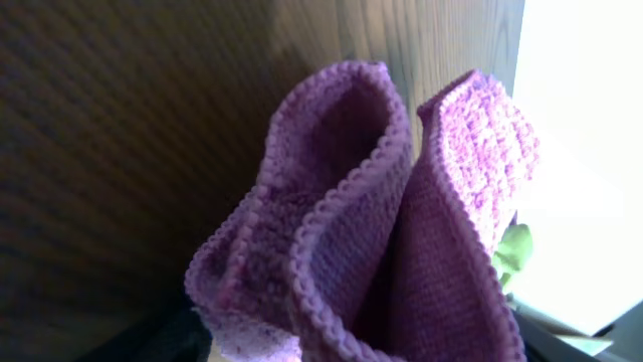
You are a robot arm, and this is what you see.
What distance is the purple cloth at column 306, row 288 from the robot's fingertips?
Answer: I'd put it at 4.3 cm.
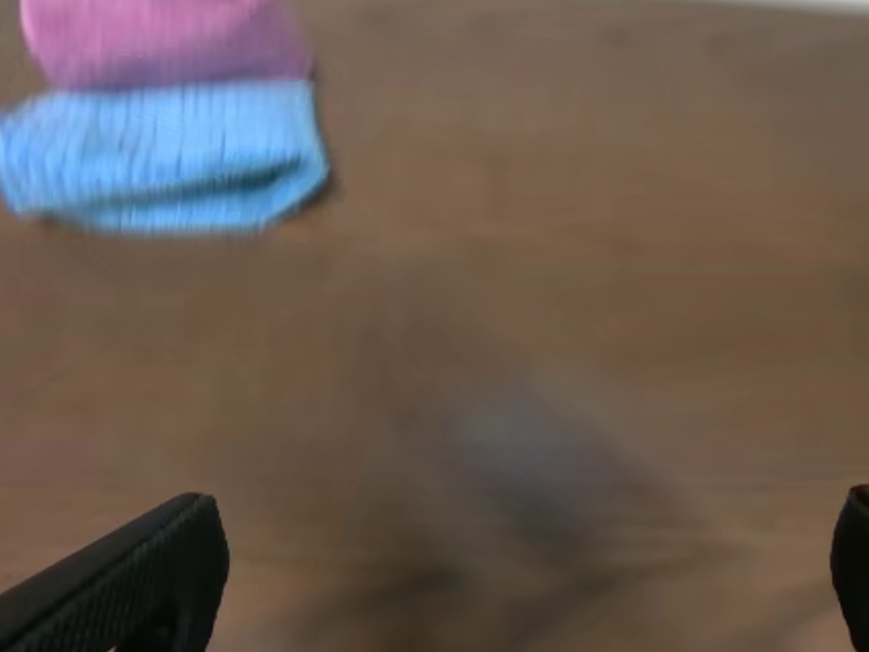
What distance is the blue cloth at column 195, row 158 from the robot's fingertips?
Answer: I'd put it at 32.6 cm.
